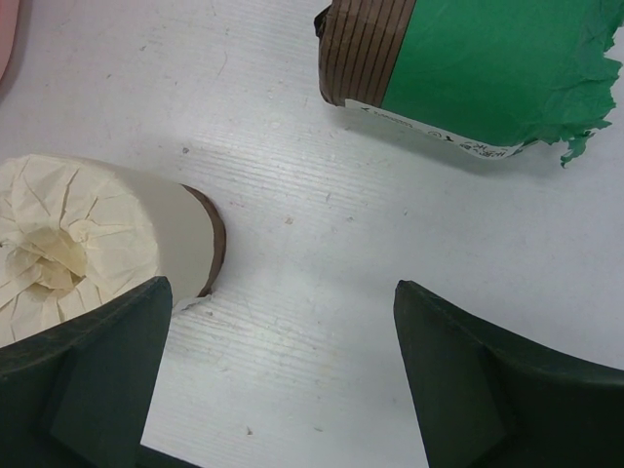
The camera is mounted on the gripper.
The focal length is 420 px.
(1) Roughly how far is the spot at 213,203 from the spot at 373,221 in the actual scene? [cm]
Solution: I'd say 11.6 centimetres.
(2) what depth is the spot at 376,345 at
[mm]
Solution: Its depth is about 299 millimetres.
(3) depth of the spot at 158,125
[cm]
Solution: Its depth is about 31.2 centimetres.
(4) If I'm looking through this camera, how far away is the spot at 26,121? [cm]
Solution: Around 32.0 centimetres.
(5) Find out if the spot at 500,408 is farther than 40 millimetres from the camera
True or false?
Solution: true
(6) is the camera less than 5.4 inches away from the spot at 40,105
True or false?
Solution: false
